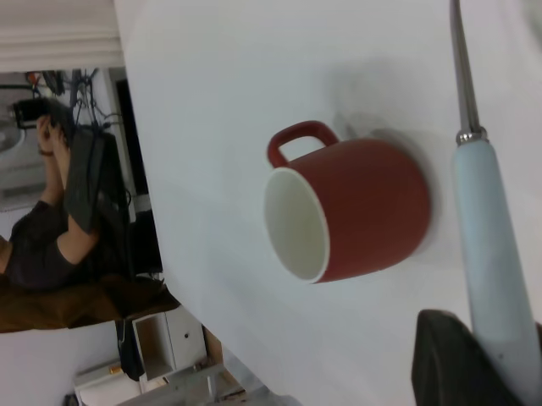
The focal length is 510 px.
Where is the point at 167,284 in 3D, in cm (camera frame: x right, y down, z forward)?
(-18.7, 14.1, 96.0)

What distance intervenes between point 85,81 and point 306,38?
48.25 inches

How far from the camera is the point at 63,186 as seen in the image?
2.232 m

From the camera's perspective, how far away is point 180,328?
3.453m

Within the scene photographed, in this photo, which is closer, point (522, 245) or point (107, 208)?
point (522, 245)

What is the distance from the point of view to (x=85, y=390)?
3540 mm

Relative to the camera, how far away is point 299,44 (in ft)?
1.404

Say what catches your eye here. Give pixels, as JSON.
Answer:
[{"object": "blue spoon", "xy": [496, 244]}]

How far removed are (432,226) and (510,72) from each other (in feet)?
0.370

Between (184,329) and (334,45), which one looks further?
(184,329)

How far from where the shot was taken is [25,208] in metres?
3.057

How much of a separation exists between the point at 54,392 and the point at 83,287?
1.851 meters

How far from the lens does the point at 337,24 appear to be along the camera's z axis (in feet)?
1.252

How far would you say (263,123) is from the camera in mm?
508

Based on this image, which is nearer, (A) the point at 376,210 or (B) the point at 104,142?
(A) the point at 376,210

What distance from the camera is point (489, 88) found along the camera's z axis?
28.7 centimetres

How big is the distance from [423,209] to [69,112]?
170.9 cm

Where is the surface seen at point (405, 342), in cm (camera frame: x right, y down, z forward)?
(10.7, 10.4, 40.3)
